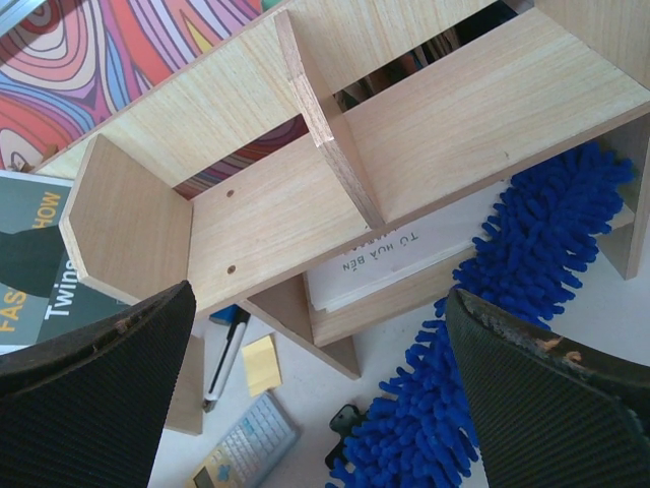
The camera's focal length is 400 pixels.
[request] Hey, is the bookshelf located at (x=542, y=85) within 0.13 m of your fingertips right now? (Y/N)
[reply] N.
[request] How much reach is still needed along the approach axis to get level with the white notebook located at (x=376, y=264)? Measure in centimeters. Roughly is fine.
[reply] 17 cm.
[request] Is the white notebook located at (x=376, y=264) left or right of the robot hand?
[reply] Right.
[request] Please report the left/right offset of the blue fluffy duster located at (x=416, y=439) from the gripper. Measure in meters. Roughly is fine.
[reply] Right by 0.07 m.
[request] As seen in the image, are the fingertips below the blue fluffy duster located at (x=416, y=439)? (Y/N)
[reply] N.
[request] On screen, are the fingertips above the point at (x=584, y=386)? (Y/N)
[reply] Y.
